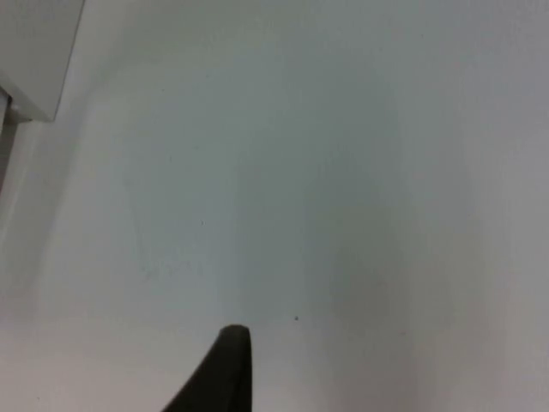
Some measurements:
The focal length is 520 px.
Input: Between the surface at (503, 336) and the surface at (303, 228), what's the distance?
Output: 15 cm
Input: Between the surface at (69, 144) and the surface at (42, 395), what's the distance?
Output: 19 cm
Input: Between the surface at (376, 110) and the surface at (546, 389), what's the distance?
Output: 23 cm
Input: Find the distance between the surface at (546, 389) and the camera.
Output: 34 cm
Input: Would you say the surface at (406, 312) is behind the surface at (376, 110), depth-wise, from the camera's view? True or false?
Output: False
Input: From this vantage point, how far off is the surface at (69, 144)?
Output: 43 cm
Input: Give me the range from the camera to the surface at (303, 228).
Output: 39 cm
